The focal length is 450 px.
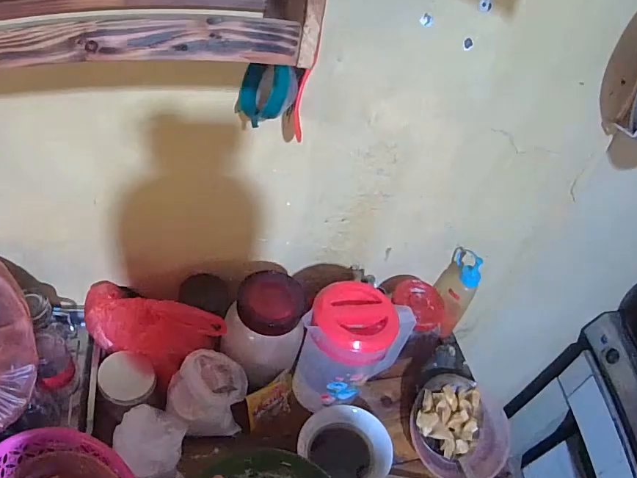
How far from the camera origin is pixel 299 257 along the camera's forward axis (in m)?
0.793

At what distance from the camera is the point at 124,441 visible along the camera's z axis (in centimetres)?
51.1

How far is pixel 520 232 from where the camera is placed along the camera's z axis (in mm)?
914

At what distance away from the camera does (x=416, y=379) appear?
2.893ft

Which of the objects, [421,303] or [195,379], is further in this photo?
[421,303]

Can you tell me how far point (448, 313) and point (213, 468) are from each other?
554 millimetres

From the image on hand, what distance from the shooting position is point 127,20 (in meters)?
0.282

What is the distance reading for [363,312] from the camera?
644 mm

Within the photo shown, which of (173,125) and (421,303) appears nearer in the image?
(173,125)

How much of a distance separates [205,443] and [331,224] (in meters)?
0.427

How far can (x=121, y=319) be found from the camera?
2.049ft

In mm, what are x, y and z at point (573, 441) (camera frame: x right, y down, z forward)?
(987, 698, 1358)

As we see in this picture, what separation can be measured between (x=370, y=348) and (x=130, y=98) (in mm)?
479

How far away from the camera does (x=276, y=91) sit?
49.2 cm

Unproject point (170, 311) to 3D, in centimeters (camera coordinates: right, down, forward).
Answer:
(-21.7, 10.8, 63.8)

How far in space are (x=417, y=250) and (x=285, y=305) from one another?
318mm

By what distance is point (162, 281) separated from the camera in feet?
2.531

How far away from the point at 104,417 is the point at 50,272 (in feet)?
0.907

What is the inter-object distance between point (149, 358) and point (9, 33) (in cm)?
50.4

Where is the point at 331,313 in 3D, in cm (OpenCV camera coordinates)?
(1.9, 10.4, 63.5)
